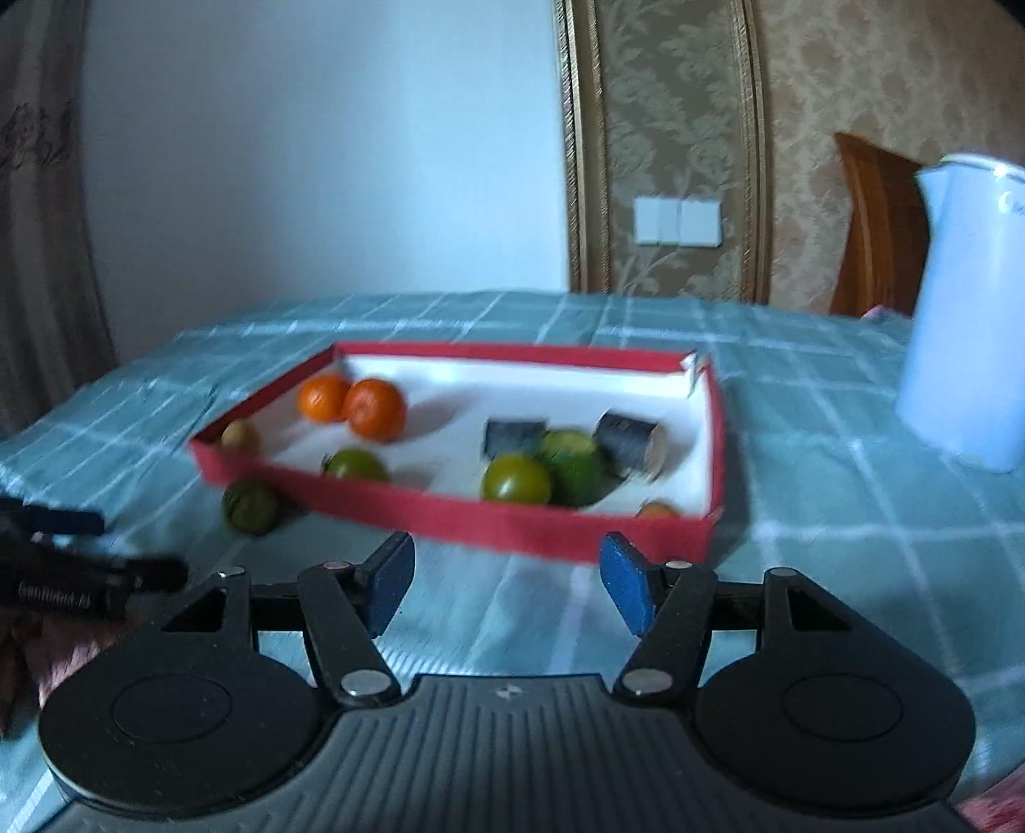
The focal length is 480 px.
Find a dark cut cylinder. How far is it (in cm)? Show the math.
Position in the image: (635, 446)
Edge pixels: (622, 477), (636, 418)
Apparent span = sqrt((636 - 622)^2 + (477 - 418)^2) = 61 px
Physical span ≈ 3.2 cm
Depth = focal length * physical span / apparent span = 480 * 3.2 / 61 = 25.2 cm
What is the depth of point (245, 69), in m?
0.717
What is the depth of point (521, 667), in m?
0.163
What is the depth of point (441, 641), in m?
0.176
